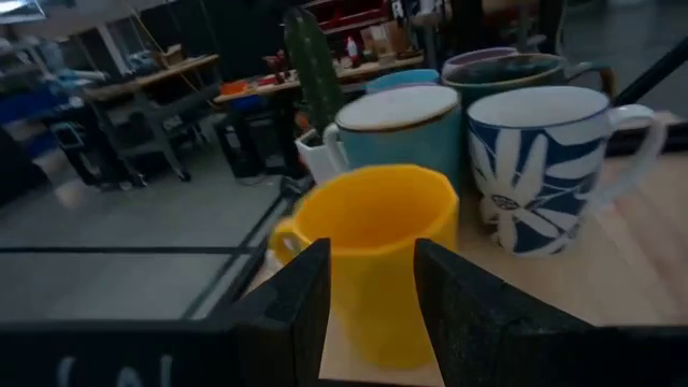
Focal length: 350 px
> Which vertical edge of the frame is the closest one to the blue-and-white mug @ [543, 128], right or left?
right
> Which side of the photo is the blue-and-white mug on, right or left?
right
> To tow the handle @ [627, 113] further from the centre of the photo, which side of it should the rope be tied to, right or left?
right
